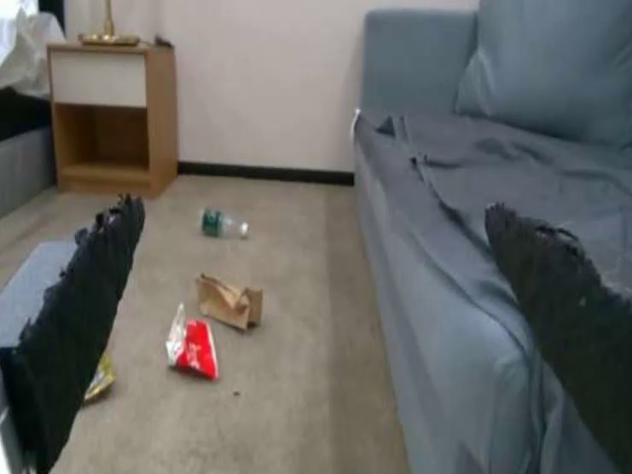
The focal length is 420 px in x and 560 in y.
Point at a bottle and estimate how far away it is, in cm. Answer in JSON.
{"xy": [216, 223], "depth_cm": 138.2}
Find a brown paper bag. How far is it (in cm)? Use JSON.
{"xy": [235, 307], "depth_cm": 94.0}
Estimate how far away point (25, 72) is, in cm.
145.6
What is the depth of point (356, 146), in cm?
145.3
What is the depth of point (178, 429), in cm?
71.6
